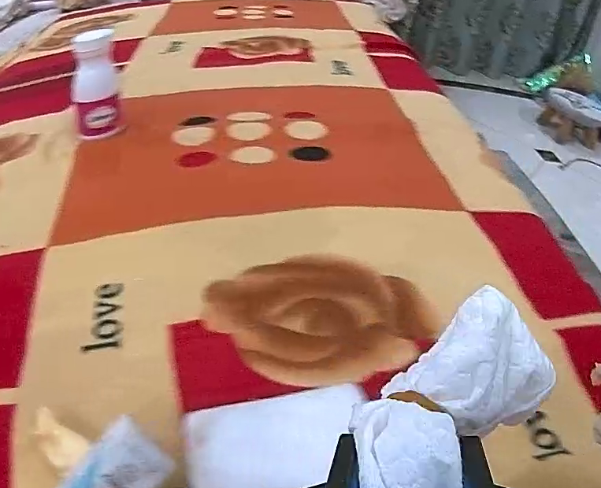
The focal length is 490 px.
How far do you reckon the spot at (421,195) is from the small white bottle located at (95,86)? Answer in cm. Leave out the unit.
33.0

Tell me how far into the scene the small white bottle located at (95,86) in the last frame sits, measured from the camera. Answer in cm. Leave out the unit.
43.3

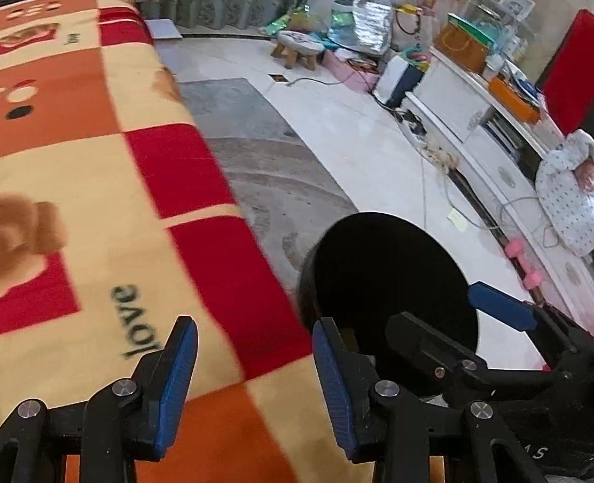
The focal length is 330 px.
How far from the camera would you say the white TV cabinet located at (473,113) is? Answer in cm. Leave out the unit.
134.7

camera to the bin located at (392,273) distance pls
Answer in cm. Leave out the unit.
38.7

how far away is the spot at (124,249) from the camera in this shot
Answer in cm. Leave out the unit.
21.6

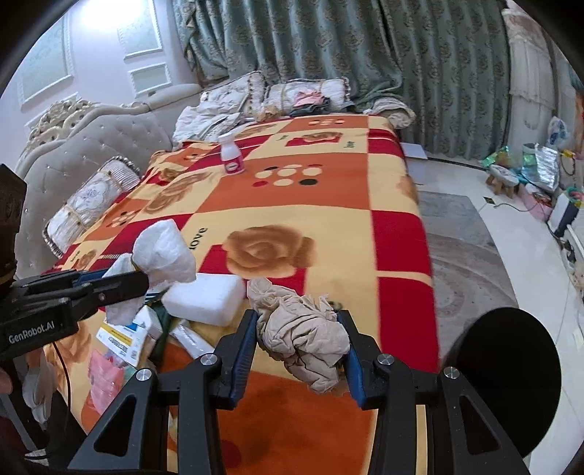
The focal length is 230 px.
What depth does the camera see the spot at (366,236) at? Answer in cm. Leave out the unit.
29.1

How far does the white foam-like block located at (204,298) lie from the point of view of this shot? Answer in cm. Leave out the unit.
22.2

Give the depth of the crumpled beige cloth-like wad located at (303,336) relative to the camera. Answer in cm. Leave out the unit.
9.4

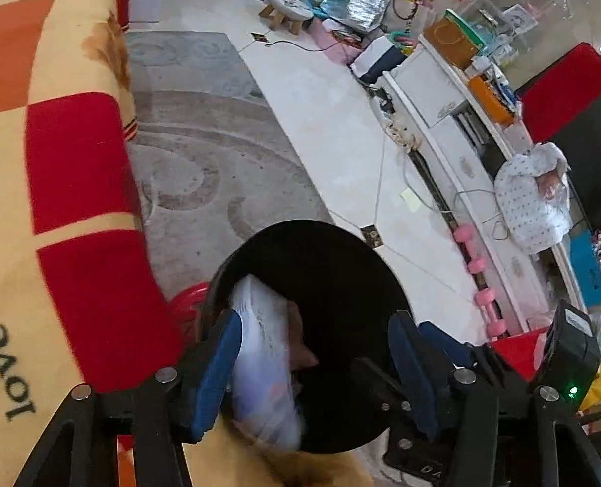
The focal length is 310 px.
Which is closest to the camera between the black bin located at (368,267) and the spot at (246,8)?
black bin located at (368,267)

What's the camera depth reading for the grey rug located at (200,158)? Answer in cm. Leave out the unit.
81.5

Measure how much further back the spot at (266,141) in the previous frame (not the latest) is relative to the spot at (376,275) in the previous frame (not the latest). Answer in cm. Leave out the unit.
44.6

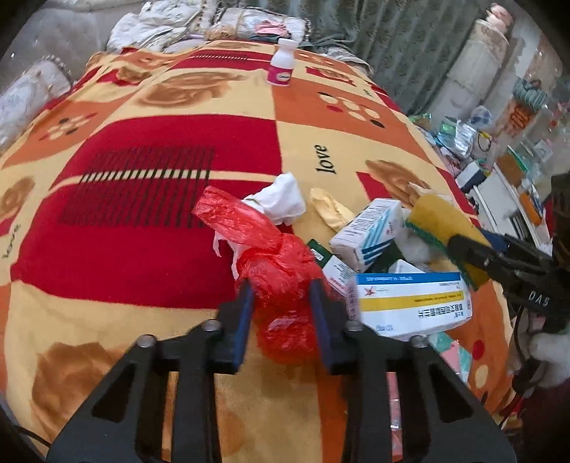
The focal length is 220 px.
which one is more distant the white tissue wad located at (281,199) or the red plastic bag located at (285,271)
white tissue wad

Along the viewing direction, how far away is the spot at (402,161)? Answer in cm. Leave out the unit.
32.1

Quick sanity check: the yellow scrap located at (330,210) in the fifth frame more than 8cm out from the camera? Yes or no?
Yes

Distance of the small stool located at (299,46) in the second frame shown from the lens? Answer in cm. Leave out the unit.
157.1

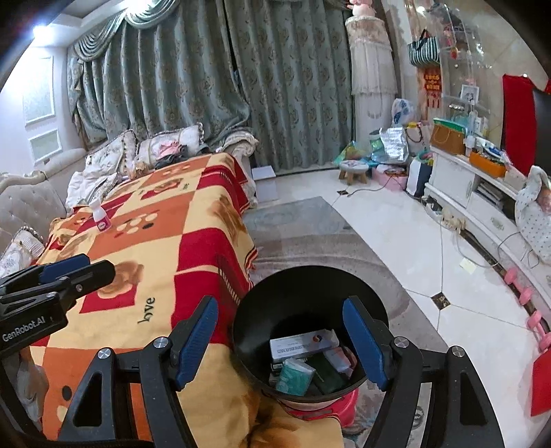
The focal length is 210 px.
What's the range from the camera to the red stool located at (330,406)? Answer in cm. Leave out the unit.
31.8

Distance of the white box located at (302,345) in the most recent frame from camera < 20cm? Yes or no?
No

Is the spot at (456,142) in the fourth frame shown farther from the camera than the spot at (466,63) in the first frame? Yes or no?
No

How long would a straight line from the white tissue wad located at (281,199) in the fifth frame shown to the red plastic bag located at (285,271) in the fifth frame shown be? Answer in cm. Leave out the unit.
6.3

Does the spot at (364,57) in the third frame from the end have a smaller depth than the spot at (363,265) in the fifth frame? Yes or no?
No

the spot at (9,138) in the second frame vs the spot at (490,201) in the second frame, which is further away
spot at (490,201) in the second frame

